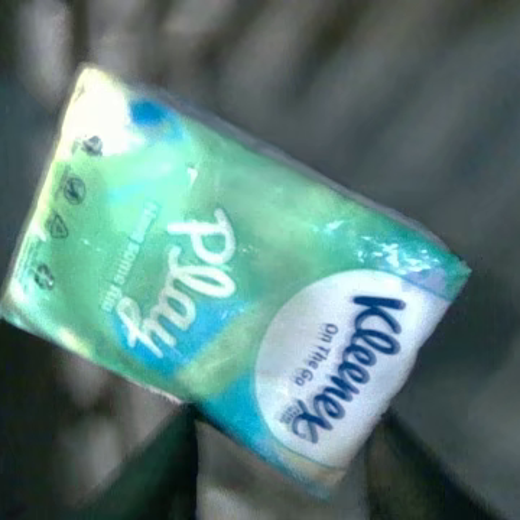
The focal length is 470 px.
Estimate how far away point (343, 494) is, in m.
0.110
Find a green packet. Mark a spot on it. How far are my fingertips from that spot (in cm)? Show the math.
Where the fingertips would meet: at (280, 427), depth ~ 9.5 cm
Green packet: at (252, 291), depth ~ 7.5 cm
Forward = object depth - fingertip depth = 7.5 - 9.5 = -2.0 cm
Right of the fingertips ~ -0.4 cm
Down from the fingertips ~ -2.9 cm
Straight-line distance = sqrt(forward**2 + right**2 + down**2) = sqrt((-2.0)**2 + (-0.4)**2 + (-2.9)**2) = 3.5 cm
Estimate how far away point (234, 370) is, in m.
0.077
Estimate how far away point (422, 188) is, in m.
0.100
